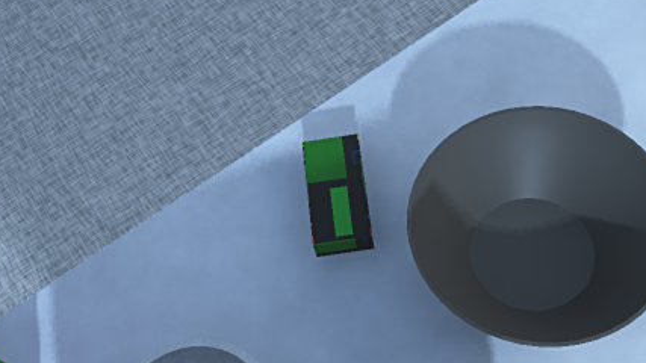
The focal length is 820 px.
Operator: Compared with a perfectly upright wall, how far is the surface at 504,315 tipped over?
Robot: 39 deg
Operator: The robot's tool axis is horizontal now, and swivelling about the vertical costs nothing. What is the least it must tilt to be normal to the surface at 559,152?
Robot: 37 deg
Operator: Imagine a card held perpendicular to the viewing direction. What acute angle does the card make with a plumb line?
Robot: 61 deg
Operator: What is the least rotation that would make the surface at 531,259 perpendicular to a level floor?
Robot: 90 deg
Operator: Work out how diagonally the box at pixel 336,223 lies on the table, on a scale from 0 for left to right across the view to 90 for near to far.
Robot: 84 deg
